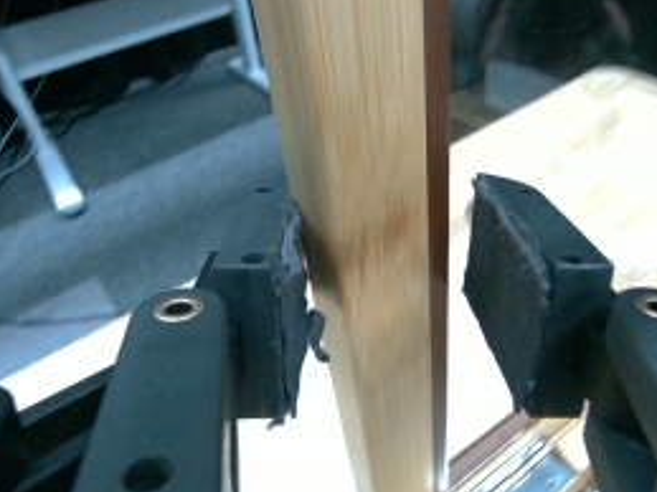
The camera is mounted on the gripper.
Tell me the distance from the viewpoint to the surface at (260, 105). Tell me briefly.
The depth is 1.89 m.
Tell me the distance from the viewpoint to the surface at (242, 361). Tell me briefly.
The depth is 0.08 m.
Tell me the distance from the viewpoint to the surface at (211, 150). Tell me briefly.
The depth is 1.72 m.
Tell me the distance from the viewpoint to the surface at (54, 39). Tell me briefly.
The depth is 1.62 m.
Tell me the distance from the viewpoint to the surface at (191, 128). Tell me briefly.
The depth is 1.83 m.
